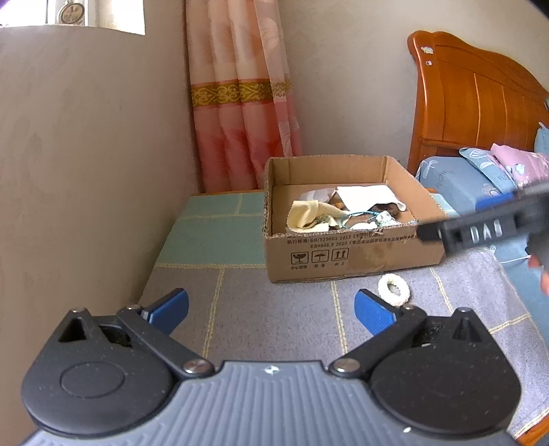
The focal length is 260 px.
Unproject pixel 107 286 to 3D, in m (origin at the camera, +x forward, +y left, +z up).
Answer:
(0.256, 0.197, -0.067)

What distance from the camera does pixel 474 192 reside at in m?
0.711

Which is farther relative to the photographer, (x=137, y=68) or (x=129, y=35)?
(x=137, y=68)

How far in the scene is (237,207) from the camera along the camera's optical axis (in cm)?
47.1

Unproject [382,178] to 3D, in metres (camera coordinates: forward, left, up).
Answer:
(0.493, -0.230, 0.109)

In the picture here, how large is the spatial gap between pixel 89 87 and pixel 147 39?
0.227m

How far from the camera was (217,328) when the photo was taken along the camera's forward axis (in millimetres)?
270

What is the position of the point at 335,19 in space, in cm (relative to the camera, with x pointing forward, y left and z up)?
(78.6, -26.9, 89.7)

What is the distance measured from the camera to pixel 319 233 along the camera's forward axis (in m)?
0.273

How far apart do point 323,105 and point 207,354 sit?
42.43 inches

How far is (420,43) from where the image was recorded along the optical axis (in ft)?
2.464

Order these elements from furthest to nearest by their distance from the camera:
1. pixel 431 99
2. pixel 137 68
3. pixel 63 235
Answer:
pixel 431 99
pixel 137 68
pixel 63 235

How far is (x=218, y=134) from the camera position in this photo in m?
0.680

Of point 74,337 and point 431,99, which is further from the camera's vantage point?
point 431,99

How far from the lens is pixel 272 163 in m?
0.473

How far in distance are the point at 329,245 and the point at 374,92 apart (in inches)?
40.71

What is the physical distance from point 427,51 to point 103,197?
127.1 cm

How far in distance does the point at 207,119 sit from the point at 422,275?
642 mm

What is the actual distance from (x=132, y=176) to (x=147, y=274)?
0.152 meters

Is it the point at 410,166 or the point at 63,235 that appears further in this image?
the point at 410,166

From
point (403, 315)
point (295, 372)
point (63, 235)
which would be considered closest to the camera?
point (295, 372)

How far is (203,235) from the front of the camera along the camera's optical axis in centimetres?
40.9

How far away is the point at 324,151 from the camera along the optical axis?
114.5 centimetres
